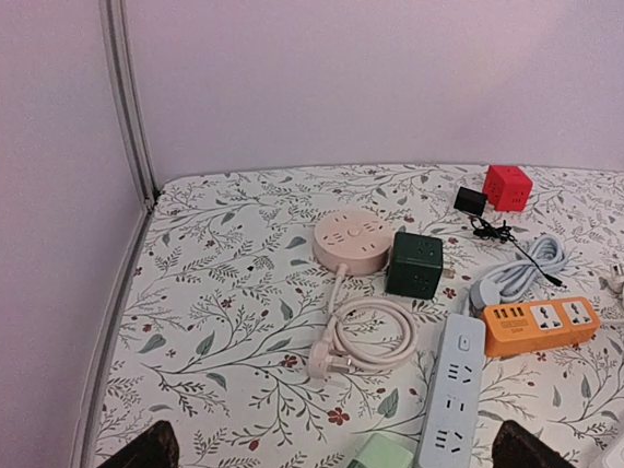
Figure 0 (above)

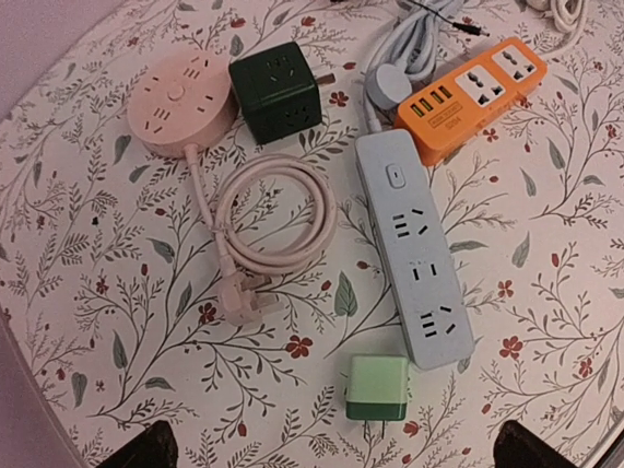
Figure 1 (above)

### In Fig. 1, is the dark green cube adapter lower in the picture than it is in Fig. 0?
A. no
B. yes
A

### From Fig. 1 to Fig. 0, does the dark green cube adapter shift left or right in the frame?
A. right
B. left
A

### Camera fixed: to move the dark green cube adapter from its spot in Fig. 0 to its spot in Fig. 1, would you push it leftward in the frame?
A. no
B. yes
B

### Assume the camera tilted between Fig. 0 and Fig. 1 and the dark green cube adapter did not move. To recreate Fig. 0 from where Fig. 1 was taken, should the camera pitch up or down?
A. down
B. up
B

